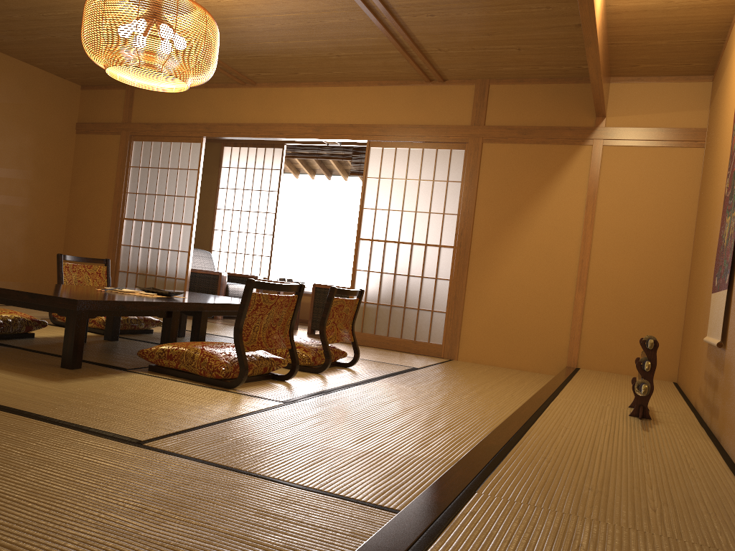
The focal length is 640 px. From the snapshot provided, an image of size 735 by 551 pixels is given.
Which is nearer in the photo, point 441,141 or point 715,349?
point 715,349

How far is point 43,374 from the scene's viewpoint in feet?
9.58

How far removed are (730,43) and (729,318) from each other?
7.28 ft

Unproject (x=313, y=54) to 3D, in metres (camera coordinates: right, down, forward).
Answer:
(-0.47, -2.02, 5.49)

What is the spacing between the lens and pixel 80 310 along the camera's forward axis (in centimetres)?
301

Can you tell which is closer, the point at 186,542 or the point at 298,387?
the point at 186,542

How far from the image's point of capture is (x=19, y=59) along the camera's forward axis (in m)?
6.67

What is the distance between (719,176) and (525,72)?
208 cm

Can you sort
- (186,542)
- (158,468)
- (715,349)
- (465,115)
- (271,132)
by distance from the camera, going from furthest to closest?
(271,132) → (465,115) → (715,349) → (158,468) → (186,542)

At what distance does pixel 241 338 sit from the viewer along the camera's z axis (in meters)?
3.10

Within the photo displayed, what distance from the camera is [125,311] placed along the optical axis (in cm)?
346

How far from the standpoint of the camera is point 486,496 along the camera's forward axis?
5.19ft

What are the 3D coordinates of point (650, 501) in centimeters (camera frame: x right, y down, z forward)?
(76, 57, 170)

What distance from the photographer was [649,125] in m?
5.11

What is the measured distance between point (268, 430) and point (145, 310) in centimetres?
139

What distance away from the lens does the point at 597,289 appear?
521cm

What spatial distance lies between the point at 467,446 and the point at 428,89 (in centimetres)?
415

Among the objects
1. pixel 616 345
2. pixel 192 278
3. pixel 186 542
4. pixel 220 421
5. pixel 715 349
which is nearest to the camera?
pixel 186 542

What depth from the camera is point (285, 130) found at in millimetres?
6359

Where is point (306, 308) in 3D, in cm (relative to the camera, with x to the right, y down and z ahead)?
(-78, 26, 811)

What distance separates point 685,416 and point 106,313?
3.05 m

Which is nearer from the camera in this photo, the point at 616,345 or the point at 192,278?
the point at 616,345

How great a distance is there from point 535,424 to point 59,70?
658 cm
